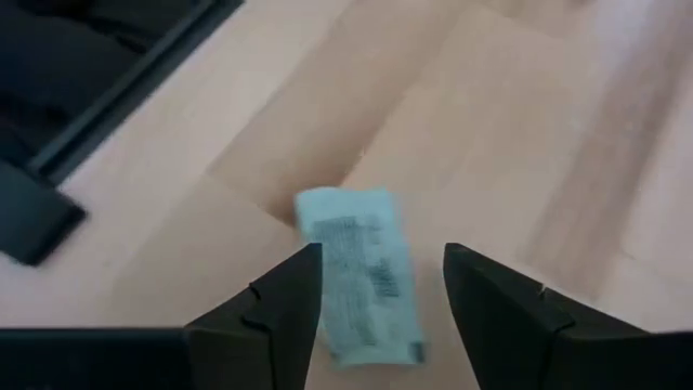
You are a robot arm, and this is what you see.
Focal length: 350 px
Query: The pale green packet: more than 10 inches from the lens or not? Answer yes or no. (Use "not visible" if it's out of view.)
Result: no
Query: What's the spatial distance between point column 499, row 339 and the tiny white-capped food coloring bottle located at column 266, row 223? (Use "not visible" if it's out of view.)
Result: not visible
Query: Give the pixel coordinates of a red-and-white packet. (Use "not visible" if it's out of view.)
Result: not visible
